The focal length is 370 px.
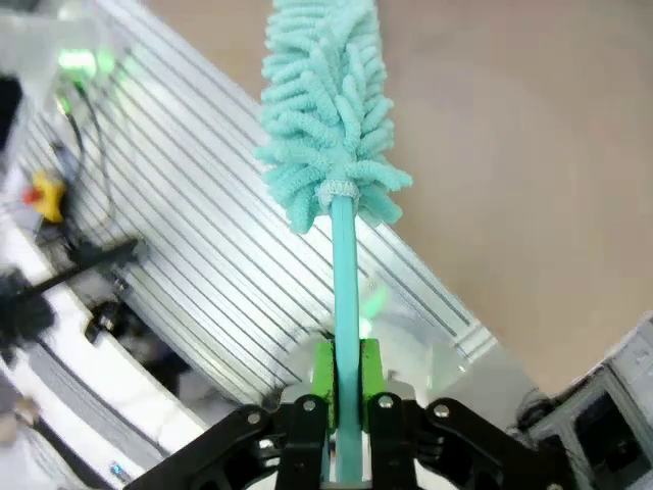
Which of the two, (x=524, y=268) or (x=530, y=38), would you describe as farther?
(x=524, y=268)

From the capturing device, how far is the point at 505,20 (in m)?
0.29

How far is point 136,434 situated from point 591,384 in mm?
1686

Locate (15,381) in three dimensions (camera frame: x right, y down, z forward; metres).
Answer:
(-0.980, 0.410, 0.880)

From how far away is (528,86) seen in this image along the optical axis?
12.06 inches

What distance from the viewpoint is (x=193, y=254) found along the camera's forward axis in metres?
0.64

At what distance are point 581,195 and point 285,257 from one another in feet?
1.44

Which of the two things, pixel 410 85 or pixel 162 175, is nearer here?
pixel 410 85

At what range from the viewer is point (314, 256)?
581 millimetres

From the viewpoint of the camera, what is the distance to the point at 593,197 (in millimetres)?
318

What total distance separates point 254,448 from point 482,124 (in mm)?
357

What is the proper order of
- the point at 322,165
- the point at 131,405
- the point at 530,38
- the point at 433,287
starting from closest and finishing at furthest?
the point at 322,165 < the point at 530,38 < the point at 433,287 < the point at 131,405

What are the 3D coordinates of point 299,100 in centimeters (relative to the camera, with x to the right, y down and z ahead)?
(-0.7, -6.8, 15.4)

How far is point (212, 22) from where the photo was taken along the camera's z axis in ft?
1.23

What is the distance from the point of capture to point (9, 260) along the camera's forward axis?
2.173 ft

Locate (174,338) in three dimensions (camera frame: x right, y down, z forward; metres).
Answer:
(-0.277, 0.162, 0.685)

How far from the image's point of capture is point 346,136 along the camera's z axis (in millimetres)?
150

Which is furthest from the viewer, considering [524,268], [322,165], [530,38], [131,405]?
[131,405]

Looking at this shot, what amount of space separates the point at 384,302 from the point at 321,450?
0.50 m

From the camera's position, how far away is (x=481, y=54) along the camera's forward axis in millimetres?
311

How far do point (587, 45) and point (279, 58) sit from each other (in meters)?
0.34

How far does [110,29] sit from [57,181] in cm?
32.3

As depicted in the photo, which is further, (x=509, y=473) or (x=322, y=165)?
(x=322, y=165)
